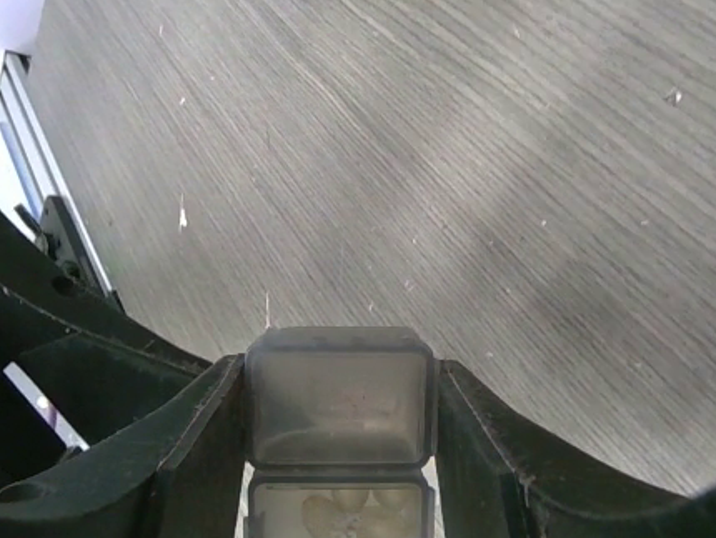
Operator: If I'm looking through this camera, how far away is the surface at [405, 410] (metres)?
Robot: Relative to the camera, the surface at [405, 410] sits at a depth of 0.131 metres.
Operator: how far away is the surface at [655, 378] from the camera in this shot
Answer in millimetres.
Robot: Along the camera's viewing axis, the surface at [655, 378] is 186 millimetres out.
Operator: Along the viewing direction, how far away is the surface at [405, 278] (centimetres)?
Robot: The range from the camera to the surface at [405, 278] is 25.7 centimetres.
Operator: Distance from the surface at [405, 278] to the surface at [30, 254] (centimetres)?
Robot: A string stretched from the surface at [30, 254] to the surface at [405, 278] would measure 13.4 centimetres.
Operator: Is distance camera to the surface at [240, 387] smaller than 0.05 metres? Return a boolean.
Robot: false
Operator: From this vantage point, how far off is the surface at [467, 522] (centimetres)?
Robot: From the viewpoint of this photo, the surface at [467, 522] is 10.1 centimetres away.
